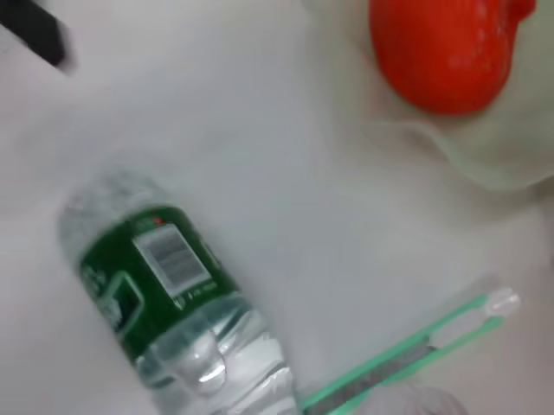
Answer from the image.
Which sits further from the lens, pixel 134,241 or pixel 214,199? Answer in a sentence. Pixel 214,199 is the more distant one.
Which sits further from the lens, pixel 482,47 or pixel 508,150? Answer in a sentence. Pixel 508,150 is the more distant one.
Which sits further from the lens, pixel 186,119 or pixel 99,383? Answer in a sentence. Pixel 186,119 is the more distant one.
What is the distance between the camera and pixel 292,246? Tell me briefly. Around 27.5cm.
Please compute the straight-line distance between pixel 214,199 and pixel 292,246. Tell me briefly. Estimated: 5.1cm.
